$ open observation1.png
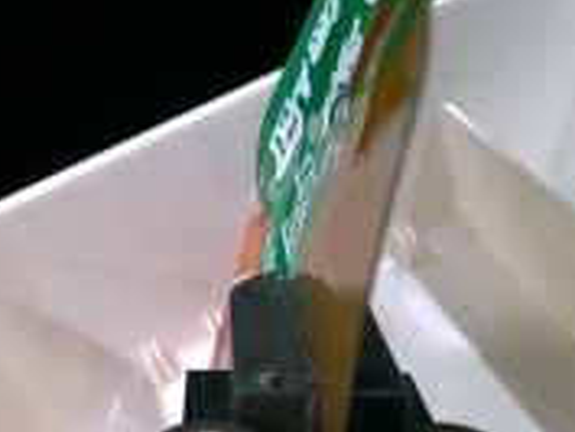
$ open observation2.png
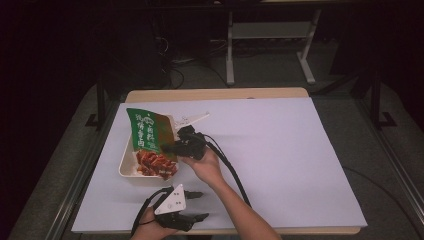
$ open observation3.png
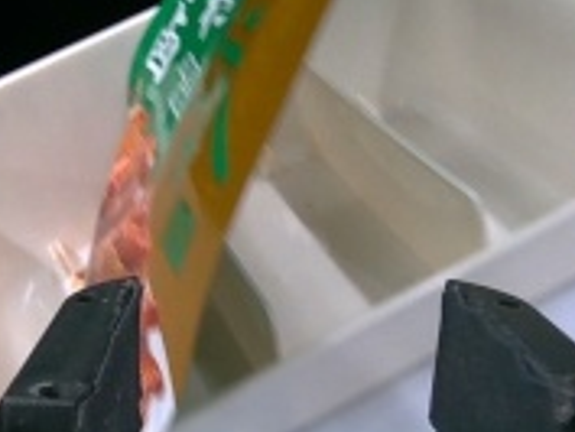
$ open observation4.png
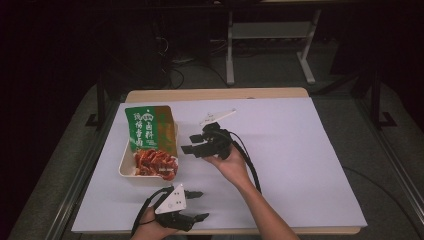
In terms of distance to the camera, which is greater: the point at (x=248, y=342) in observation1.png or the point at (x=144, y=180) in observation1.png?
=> the point at (x=144, y=180) in observation1.png
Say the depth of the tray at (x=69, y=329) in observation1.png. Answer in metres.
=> 0.227m
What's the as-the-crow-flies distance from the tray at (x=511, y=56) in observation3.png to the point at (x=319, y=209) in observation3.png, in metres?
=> 0.093m
